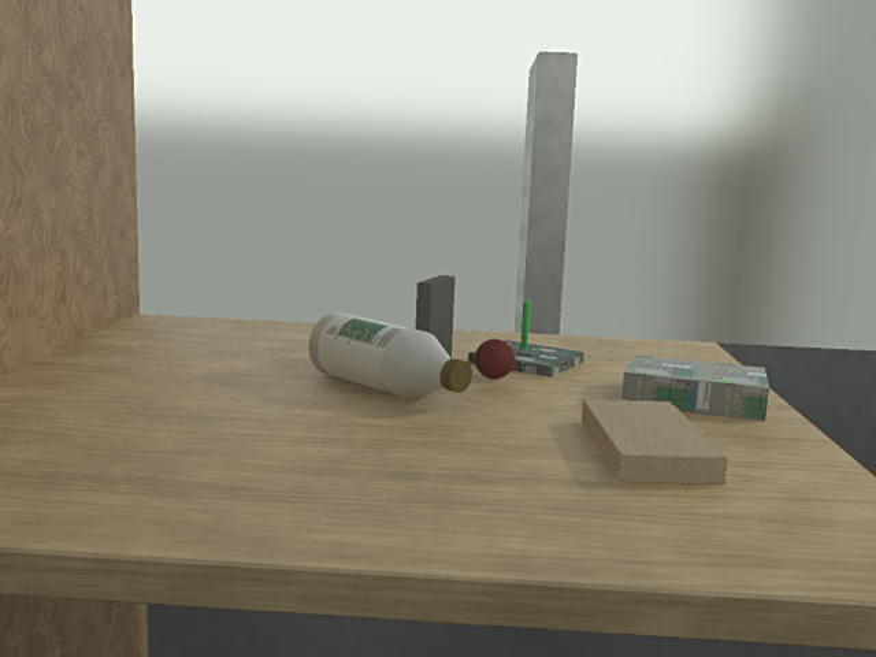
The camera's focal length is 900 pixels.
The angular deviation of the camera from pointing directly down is 79 degrees.
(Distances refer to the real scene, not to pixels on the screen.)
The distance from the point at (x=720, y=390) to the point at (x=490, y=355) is 0.230 metres.
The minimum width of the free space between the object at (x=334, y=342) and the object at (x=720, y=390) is 0.152 metres.
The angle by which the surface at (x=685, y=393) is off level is 90 degrees.
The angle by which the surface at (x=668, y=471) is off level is 90 degrees.
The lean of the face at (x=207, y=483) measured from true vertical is 90 degrees.
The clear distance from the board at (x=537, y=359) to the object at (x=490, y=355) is 0.025 metres.
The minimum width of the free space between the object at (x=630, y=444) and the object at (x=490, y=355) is 0.142 metres.
